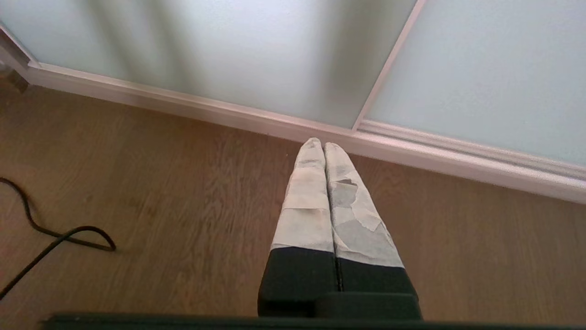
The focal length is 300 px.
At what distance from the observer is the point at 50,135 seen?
0.748 m

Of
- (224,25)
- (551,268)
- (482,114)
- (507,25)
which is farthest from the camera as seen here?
(551,268)

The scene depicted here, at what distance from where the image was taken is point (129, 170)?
73.7 centimetres

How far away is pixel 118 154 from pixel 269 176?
395mm

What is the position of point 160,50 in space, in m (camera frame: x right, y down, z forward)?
(-0.287, -0.249, 0.622)

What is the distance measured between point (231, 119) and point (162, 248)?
37.0 cm

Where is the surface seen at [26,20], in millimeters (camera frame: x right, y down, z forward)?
(-567, -308, 610)

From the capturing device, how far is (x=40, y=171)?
0.707m

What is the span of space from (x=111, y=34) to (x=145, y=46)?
0.229 ft

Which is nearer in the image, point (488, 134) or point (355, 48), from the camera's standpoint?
point (355, 48)

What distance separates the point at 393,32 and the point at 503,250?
0.670 metres

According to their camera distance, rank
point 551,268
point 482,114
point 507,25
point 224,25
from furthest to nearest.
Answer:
point 551,268, point 482,114, point 224,25, point 507,25

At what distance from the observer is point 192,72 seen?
0.670 metres

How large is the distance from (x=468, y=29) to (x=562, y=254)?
0.754 m

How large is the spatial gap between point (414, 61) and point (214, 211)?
55.1cm

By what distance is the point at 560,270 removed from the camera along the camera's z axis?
778 mm

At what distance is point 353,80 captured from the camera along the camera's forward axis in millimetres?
599

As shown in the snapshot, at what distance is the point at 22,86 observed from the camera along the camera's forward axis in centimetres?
78.4

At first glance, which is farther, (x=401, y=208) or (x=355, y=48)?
(x=401, y=208)

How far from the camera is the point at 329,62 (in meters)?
0.566

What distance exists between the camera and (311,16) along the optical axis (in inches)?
19.04

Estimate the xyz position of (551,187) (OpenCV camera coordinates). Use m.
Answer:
(0.758, 0.063, 0.836)

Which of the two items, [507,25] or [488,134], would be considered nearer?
[507,25]
